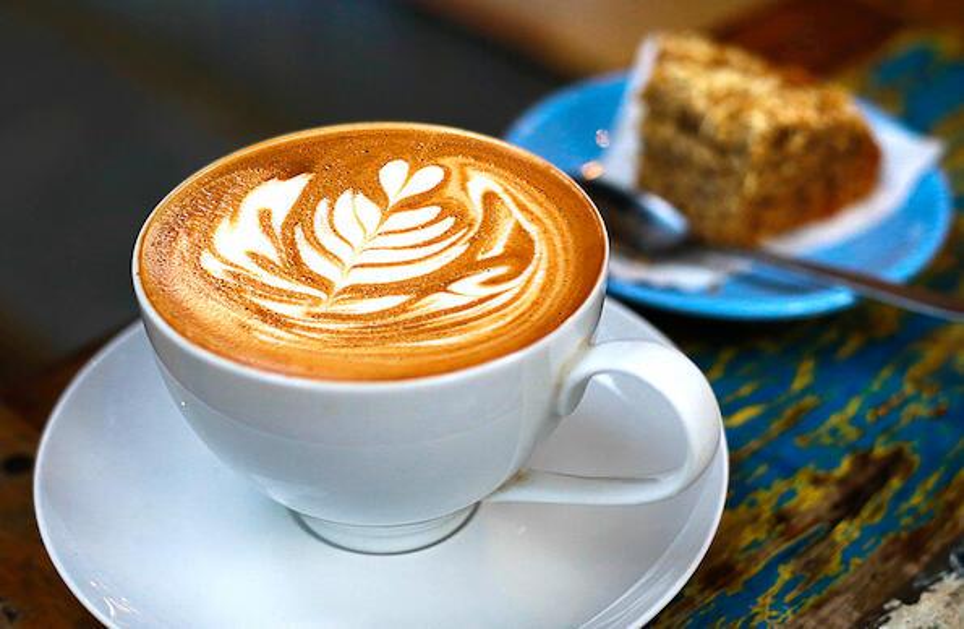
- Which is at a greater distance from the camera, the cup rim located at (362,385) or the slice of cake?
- The slice of cake.
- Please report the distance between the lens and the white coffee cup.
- Approx. 350 millimeters.
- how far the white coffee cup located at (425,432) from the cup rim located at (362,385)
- Approx. 18 millimeters.
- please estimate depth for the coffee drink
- Approx. 380 millimeters.
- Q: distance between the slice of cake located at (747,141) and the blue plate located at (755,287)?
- Approx. 64 millimeters.
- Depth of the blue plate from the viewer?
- Approx. 522 millimeters.
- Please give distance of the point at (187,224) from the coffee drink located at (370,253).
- Approx. 42 millimeters.
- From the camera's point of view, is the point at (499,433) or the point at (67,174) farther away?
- The point at (67,174).
